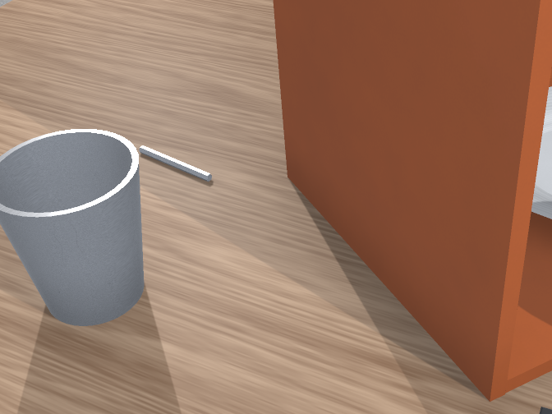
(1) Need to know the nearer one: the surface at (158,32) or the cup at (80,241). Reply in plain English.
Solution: I'd say the cup at (80,241).
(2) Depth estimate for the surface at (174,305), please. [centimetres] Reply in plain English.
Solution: 41.2 cm or so.
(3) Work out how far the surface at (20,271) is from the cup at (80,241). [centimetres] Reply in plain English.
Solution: About 9.4 cm.
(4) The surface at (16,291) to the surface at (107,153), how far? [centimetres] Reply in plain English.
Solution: The distance is about 9.0 cm.
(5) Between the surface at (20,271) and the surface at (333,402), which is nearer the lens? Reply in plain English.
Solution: The surface at (333,402) is nearer.
